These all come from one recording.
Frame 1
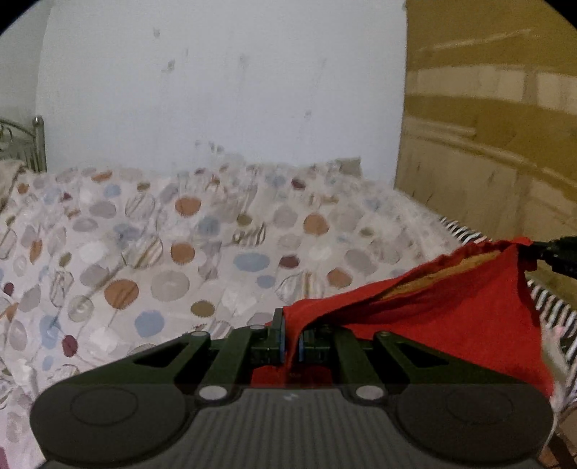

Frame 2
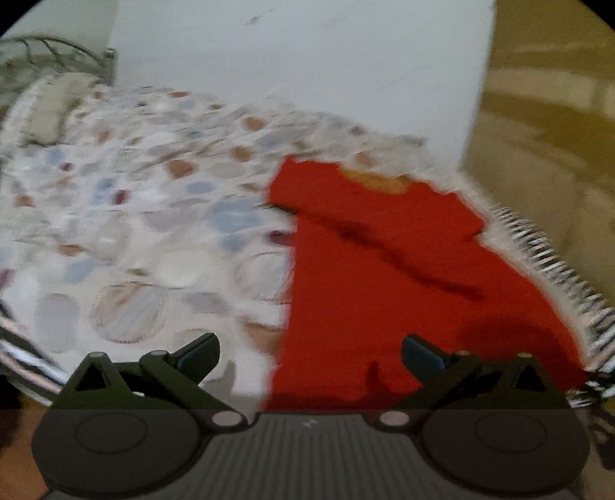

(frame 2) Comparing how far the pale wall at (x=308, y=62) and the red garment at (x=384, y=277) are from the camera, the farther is the pale wall.
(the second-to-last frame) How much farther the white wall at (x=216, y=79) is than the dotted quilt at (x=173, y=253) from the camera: 69.2 centimetres.
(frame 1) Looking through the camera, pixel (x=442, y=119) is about 108.7 centimetres away.
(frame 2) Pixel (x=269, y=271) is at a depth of 31.7 centimetres.
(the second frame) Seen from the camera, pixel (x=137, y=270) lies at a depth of 28.9 centimetres.
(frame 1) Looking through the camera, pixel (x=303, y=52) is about 117.9 centimetres away.
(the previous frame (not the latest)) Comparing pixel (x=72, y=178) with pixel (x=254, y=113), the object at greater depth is pixel (x=254, y=113).
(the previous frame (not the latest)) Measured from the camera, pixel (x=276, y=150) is 141.6 centimetres away.
